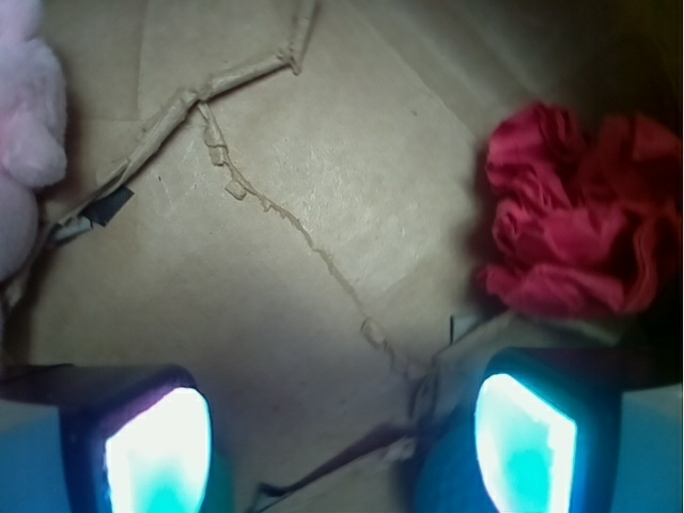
How far off is the crumpled red paper wad at (x=577, y=230) from whoever took this picture? Roughly is fine.
0.08m.

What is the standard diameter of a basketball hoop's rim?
18 inches (about 46 cm)

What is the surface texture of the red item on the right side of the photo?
It is crumpled, with many irregular folds and creases.

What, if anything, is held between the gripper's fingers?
Nothing

Tell me how far into the scene the surface at (x=557, y=103) sits, measured from the camera. Roughly is fine.
Roughly 0.10m from the viewpoint.

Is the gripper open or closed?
Open

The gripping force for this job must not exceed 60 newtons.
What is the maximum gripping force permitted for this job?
The maximum permitted gripping force is 60 newtons.

Camera distance of the surface at (x=351, y=317)? Roughly is fine.
That's 0.11m.

